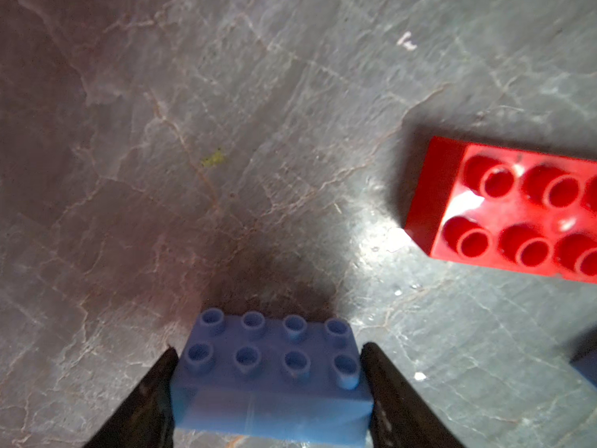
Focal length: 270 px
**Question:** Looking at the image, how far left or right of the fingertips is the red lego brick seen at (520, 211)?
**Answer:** 7.0 cm right, approximately.

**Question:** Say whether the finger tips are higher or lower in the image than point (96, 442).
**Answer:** In the image, the finger tips appear higher than point (96, 442).

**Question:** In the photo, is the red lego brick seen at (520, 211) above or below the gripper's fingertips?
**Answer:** In the photo, the red lego brick seen at (520, 211) is above the gripper's fingertips.

